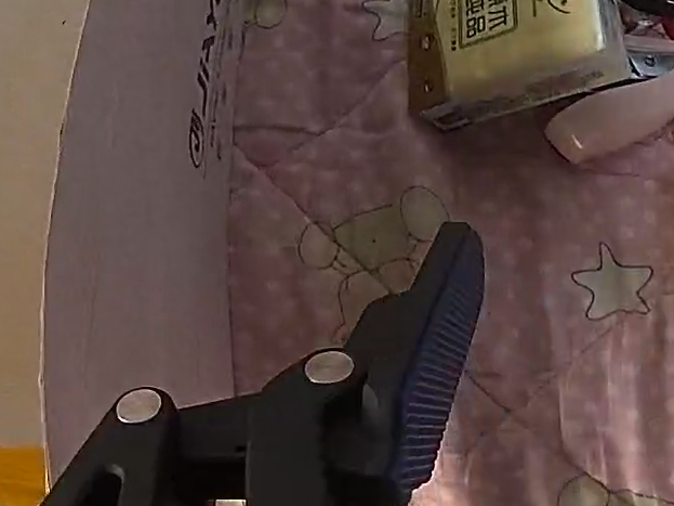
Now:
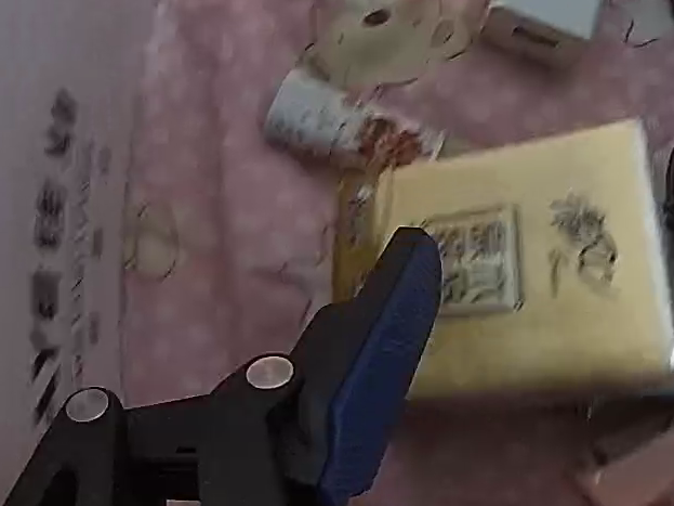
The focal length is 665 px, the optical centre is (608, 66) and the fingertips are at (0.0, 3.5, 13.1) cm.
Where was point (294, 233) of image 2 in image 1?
out of view
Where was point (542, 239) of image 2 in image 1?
out of view
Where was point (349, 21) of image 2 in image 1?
out of view
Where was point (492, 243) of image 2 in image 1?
out of view
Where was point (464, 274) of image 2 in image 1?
[484, 16]
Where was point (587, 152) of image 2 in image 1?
out of view
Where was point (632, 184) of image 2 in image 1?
out of view
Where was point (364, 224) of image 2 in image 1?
[427, 5]
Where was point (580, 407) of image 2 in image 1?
[551, 85]
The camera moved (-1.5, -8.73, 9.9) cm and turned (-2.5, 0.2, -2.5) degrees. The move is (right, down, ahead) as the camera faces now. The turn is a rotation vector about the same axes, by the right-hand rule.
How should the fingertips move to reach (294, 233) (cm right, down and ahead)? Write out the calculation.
Same point in image 1: out of view, so can't triangulate
Estimated depth ≈ 15.3 cm
Right of the camera ≈ -8.0 cm
Down from the camera ≈ 4.3 cm
From the fingertips = (right, down, depth) - fingertips = (-8.0, 4.3, 15.3) - (0.0, 3.5, 13.1) = (-8.0, 0.8, 2.2) cm
Would closing now pinch that exact spot? no
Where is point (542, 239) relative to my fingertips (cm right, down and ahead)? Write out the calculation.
Same point in image 1: out of view, so can't triangulate
Estimated depth ≈ 13.1 cm
Right of the camera = (x - centre x) × depth / focal length = (542 - 608) × 13.1 / 665 = -1.3 cm
Down from the camera = (y - centre y) × depth / focal length = (239 - 66) × 13.1 / 665 = 3.4 cm
From the fingertips = (right, down, depth) - fingertips = (-1.3, 3.4, 13.1) - (0.0, 3.5, 13.1) = (-1.3, -0.1, 0.0) cm
Would closing now pinch that exact spot? yes
